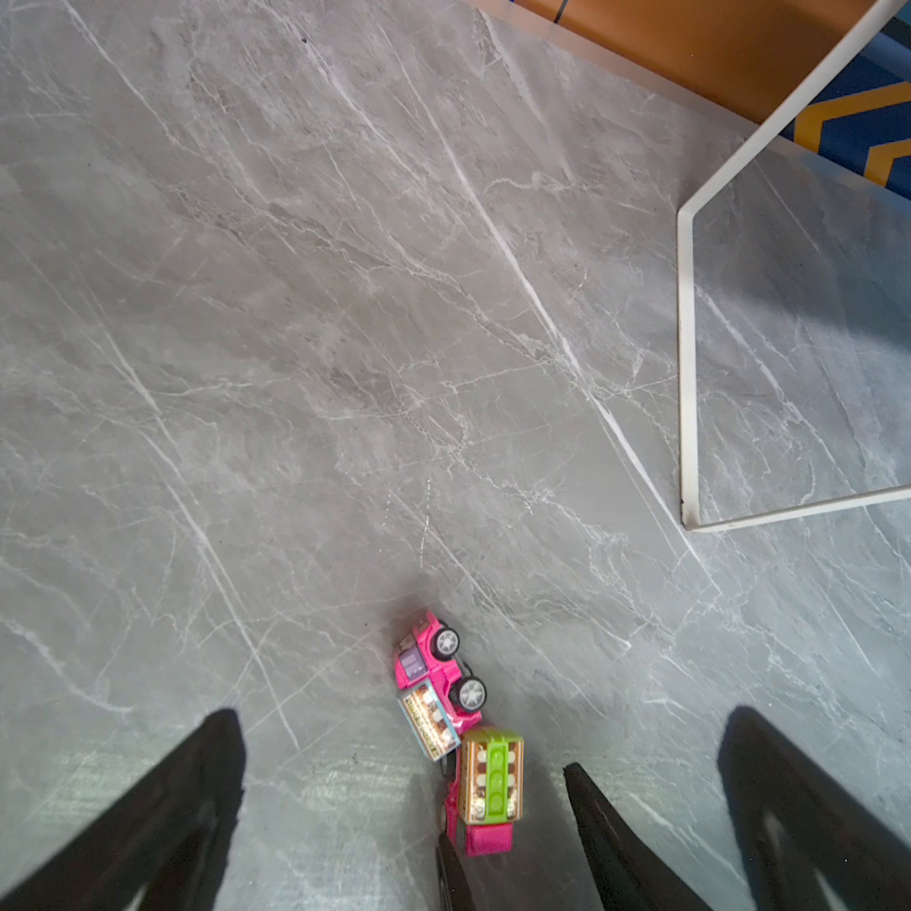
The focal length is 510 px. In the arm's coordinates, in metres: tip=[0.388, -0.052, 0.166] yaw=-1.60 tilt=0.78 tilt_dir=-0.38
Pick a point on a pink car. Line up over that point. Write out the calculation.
Pink car: pixel (441, 697)
Where the gripper would land: (373, 649)
Offset right in the image ≈ 0.026 m
Offset up in the image ≈ -0.016 m
Image right, in the arm's axes = (cos(yaw), sin(yaw)) = (cos(-1.60), sin(-1.60)) = (-0.029, -1.000)
Image up, in the arm's axes = (-sin(yaw), cos(yaw)) = (1.000, -0.029)
Move = offset right × image right + offset up × image up = 0.026 × (-0.029, -1.000) + (-0.016) × (1.000, -0.029) = (-0.017, -0.026) m
Target = tip + move = (0.388, -0.052) + (-0.017, -0.026) = (0.371, -0.078) m
Length of the move = √((-0.017)² + (-0.026)²) = 0.031 m
Lined up before moving (within 0.02 m)? 0.031 ≥ 0.02, so no
